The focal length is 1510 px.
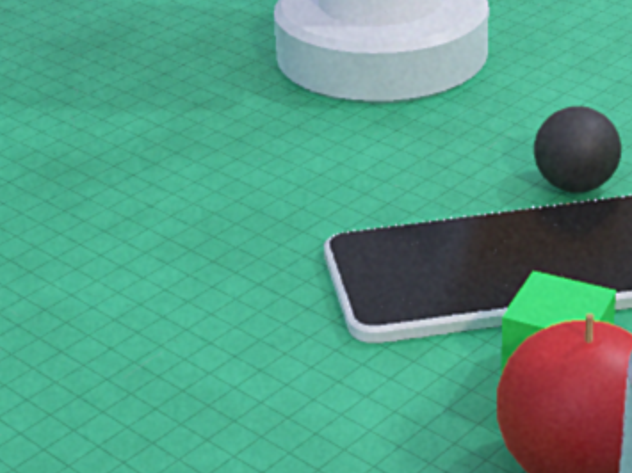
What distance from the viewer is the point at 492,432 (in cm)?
55.4

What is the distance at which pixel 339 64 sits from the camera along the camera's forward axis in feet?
2.516

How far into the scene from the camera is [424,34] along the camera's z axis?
2.508ft

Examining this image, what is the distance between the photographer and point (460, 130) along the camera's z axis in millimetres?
750

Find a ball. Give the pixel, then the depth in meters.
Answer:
[577,150], 0.668 meters

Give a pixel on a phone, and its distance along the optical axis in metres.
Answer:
(499, 256), 0.637 metres

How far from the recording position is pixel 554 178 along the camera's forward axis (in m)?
0.680

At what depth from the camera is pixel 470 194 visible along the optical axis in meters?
0.697

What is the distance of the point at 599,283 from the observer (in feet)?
2.025

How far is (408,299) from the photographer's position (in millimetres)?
613

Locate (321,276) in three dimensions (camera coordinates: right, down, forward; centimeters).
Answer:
(0.2, 1.7, 64.5)
